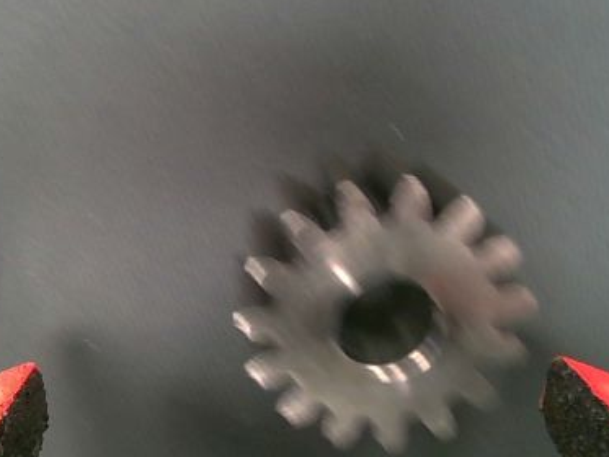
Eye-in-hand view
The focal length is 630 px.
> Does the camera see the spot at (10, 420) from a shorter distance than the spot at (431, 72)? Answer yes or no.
yes
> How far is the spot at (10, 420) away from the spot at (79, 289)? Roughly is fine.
roughly 3 cm
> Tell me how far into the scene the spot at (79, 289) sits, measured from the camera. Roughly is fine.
roughly 11 cm
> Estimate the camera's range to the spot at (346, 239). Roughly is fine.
roughly 10 cm
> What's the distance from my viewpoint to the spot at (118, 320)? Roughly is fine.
roughly 11 cm
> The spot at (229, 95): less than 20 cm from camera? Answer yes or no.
yes
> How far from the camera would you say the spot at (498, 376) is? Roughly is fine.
roughly 12 cm
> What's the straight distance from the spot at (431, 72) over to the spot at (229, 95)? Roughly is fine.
roughly 3 cm
